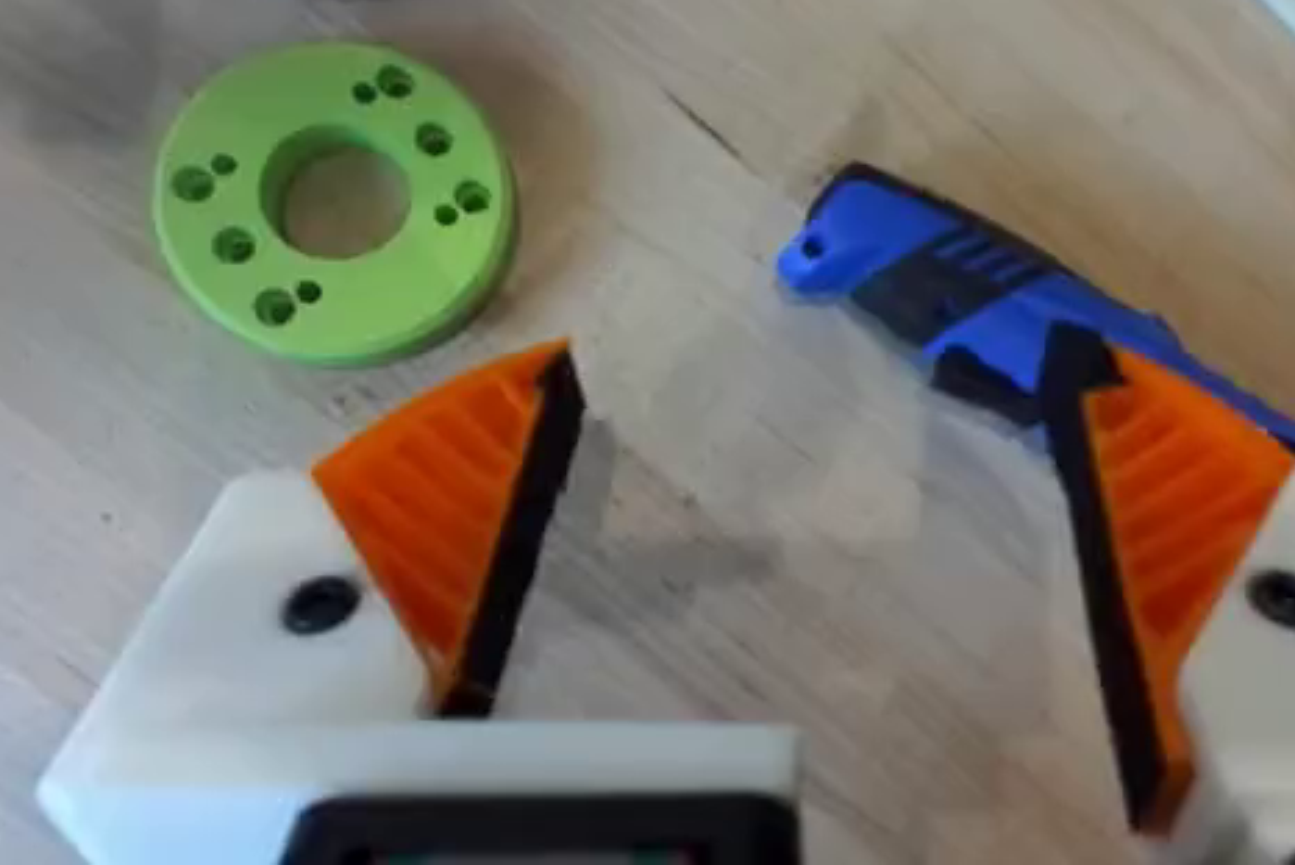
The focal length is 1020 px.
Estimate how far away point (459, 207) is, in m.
0.28
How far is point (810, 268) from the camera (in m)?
0.29
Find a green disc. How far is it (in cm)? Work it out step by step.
Location: (312, 101)
Edge pixels: (334, 45), (334, 362)
Size in pixels = 362 - 45 = 317 px
Physical size ~ 9.0 cm
Distance = focal length * physical size / size in pixels = 1020 * 9.0 / 317 = 29.0 cm
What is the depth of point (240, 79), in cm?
27.7
